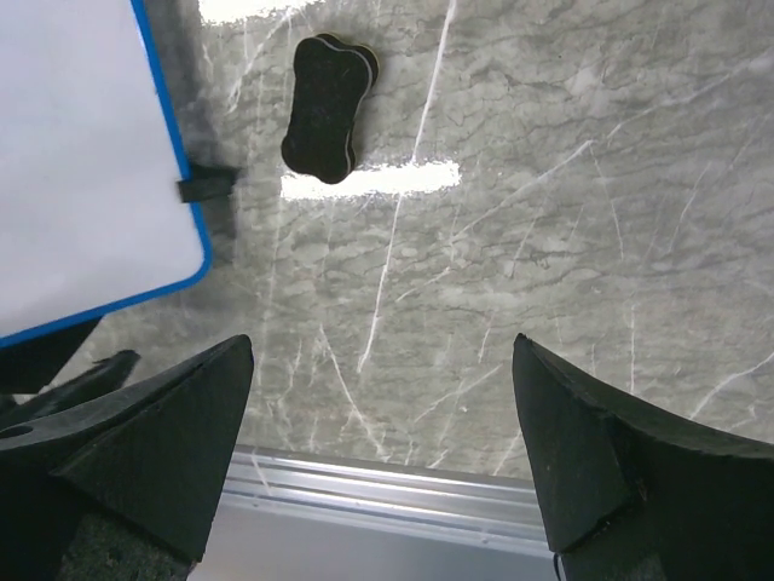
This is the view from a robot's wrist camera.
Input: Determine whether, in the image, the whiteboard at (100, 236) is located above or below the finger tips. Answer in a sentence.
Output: In the image, the whiteboard at (100, 236) is above the finger tips.
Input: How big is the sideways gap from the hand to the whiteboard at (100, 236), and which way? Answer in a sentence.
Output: To line the gripper up with the whiteboard at (100, 236), it needs to move 161 millimeters left.
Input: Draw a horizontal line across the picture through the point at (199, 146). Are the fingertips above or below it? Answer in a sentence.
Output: The fingertips appear below the point at (199, 146) in the picture.
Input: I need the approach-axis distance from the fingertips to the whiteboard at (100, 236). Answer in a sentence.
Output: The whiteboard at (100, 236) lies ahead of the gripper tips, along the gripper axis, by 108 millimeters.
